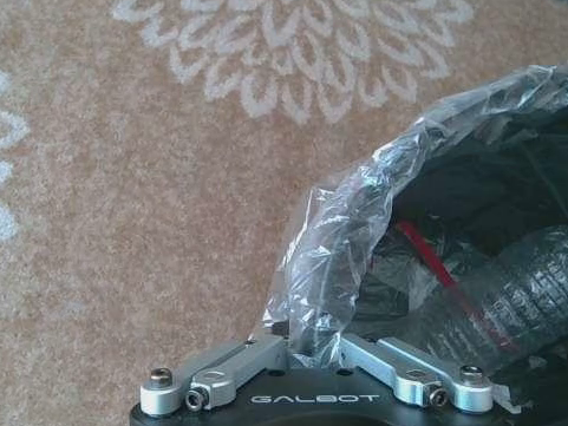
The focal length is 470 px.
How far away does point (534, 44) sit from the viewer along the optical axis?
23.05 inches

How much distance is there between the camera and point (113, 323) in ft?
1.326

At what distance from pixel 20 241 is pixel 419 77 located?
452 mm

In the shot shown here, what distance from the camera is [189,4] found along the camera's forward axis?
20.03 inches

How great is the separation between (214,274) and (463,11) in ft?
1.459

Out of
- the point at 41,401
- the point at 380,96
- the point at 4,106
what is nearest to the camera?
the point at 41,401

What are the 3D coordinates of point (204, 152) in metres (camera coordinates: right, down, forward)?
(-0.080, -0.060, 0.466)

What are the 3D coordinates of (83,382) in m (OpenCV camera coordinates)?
(-0.170, 0.144, 0.385)

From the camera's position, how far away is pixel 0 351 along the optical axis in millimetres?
380

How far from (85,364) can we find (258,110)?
0.294 meters

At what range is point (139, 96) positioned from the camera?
0.467 meters

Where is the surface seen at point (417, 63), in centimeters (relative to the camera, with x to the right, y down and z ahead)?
(15.5, -17.4, 54.5)

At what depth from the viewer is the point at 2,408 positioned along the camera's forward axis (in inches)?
14.52

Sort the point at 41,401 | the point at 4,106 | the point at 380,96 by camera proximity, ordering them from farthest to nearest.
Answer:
1. the point at 380,96
2. the point at 4,106
3. the point at 41,401

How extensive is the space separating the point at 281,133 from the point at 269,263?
0.453ft

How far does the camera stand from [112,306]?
40.8 cm

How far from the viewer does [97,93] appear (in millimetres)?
459

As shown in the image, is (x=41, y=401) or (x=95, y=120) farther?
(x=95, y=120)

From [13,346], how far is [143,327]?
10.7 cm

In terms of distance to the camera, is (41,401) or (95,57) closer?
(41,401)

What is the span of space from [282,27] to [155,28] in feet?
0.459

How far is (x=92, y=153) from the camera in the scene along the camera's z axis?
44.1 centimetres

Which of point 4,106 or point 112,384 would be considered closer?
point 112,384
